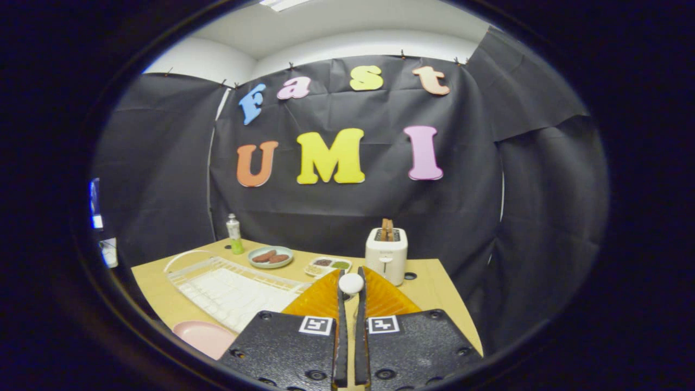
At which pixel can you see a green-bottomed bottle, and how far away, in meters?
(234, 233), 0.658 meters

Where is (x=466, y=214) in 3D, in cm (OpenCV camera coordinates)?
(55.2, 8.0, 71.9)

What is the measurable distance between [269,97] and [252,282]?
118.8 centimetres

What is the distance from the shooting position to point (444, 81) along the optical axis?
676 millimetres

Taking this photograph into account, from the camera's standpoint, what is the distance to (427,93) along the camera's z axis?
2.349 ft

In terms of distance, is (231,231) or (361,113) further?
(361,113)

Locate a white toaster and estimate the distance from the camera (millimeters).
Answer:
[386,252], 471 millimeters

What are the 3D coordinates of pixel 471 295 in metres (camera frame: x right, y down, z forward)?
(0.720, 0.664, 0.709)

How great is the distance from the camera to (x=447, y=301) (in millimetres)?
359

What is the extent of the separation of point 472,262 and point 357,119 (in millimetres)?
1055

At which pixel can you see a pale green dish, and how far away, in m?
(270,256), 0.666 m

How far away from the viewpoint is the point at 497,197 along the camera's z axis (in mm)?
657

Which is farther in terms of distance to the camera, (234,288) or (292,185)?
(292,185)

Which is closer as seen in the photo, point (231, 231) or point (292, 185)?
point (231, 231)

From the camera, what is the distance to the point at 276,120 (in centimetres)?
87.0

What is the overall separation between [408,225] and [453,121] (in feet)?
2.145

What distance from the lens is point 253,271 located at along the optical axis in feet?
1.393

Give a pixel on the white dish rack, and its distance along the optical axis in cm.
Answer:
(228, 290), 34.2 cm

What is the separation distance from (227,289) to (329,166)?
0.746 metres

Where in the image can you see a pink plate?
(203, 335)

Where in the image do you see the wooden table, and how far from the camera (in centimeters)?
[434, 282], 47.9 centimeters

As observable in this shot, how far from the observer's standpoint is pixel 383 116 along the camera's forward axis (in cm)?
78.2

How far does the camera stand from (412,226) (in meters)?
0.787
